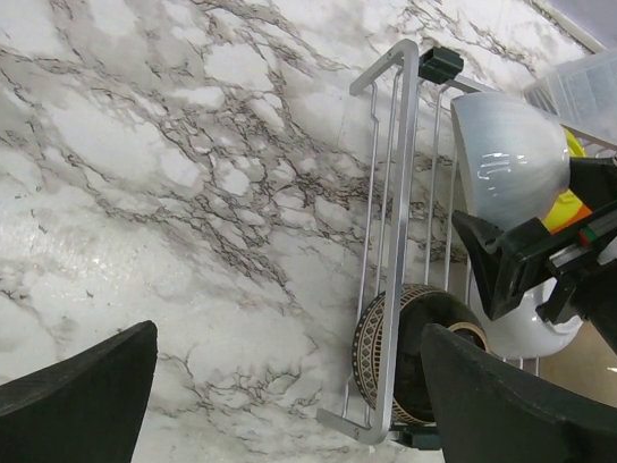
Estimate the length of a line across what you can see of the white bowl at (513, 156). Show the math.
Actual size ~ 7.2 cm
Opposite edges: (460, 166), (568, 150)
Size in the image = sqrt((568 - 460)**2 + (166 - 150)**2) = 109 px
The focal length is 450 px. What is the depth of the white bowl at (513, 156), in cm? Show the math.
Distance = focal length * actual size / size in the image = 450 * 7.2 / 109 = 29.7 cm
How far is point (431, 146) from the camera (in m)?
0.45
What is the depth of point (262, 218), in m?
0.37
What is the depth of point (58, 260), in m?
0.31
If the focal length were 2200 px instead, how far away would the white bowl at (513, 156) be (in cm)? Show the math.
Distance = focal length * actual size / size in the image = 2200 * 7.2 / 109 = 145.3 cm
